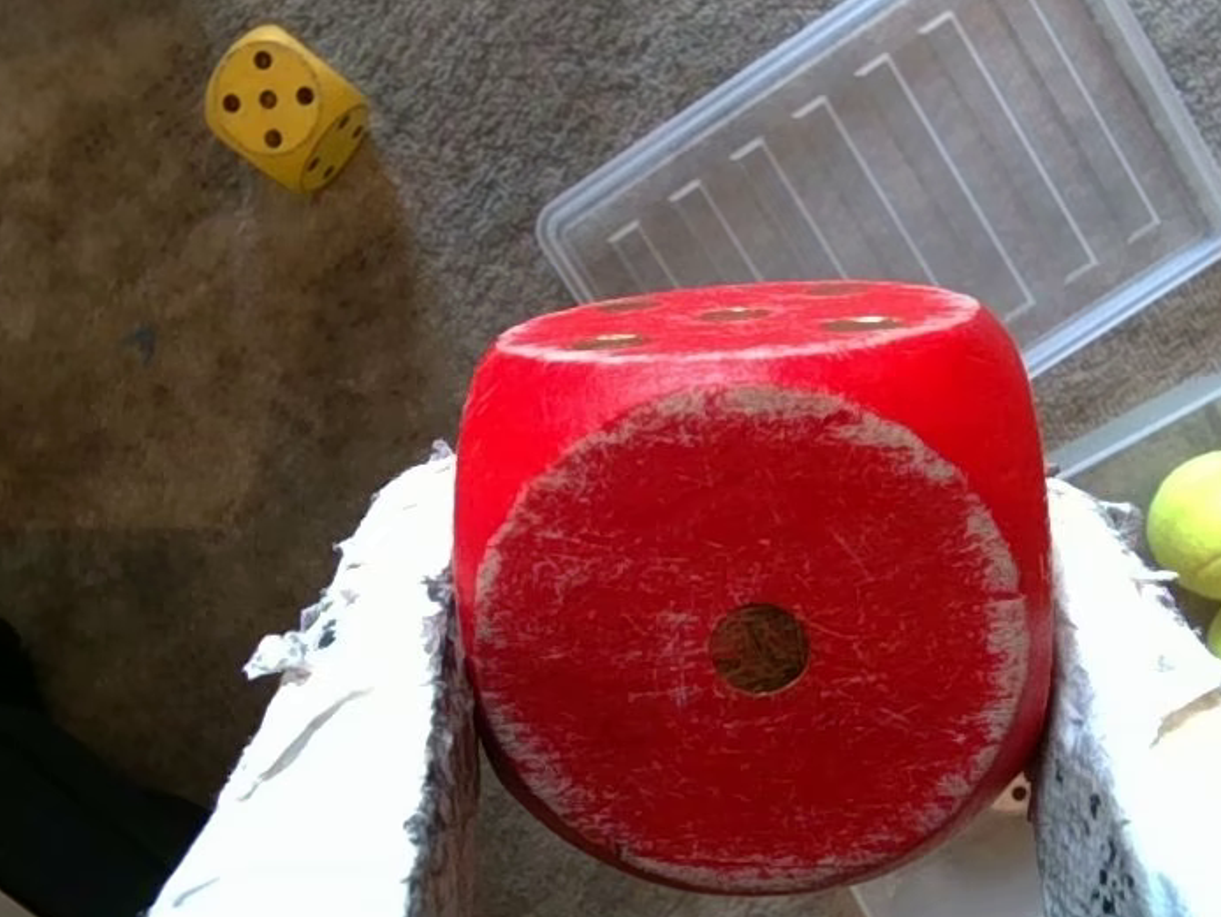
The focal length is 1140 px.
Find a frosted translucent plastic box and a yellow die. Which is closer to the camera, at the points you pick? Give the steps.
Frosted translucent plastic box: pixel (950, 909), depth ≈ 53.2 cm
Yellow die: pixel (285, 113), depth ≈ 46.3 cm
Depths: 46.3 < 53.2
Closer: yellow die
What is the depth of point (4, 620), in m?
0.53
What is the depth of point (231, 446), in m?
0.54
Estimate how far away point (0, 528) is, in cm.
54.5
